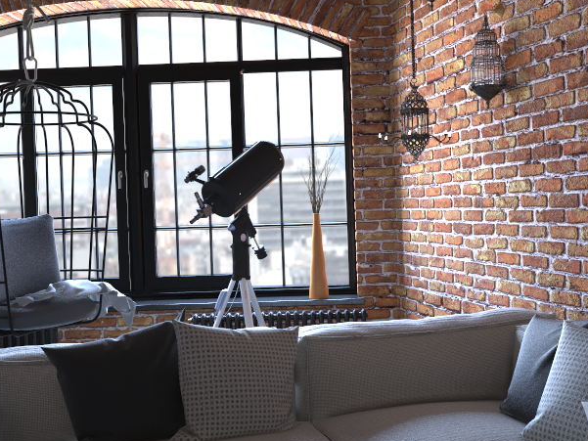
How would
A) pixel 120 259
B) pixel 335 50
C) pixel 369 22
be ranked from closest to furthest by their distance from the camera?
pixel 369 22 < pixel 120 259 < pixel 335 50

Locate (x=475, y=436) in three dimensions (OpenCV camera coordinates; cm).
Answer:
(54, 64, 255)

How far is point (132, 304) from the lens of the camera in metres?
4.26

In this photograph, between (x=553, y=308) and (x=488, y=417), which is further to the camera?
(x=553, y=308)

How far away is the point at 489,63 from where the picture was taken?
3836mm

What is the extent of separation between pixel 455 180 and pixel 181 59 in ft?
131

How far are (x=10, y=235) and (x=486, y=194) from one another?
89.9 inches

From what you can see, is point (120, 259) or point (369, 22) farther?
point (120, 259)

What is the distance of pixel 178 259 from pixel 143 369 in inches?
119

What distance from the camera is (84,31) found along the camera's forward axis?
42.4m

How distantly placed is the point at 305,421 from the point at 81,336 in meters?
2.86

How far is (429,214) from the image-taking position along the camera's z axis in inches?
189

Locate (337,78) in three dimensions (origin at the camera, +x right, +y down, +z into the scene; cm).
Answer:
(215, -706, 4309)

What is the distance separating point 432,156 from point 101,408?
104 inches

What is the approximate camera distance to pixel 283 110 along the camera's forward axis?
142 feet

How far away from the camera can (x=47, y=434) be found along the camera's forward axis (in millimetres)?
2796

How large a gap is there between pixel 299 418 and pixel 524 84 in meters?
1.75

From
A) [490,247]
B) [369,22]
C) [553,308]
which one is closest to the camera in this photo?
[553,308]

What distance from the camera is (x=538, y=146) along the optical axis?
364 cm

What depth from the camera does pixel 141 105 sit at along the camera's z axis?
5708 millimetres

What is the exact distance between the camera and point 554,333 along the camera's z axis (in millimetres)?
2738

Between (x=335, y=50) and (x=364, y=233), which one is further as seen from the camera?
(x=335, y=50)

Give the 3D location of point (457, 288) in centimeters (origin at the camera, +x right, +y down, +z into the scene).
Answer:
(85, 36, 449)
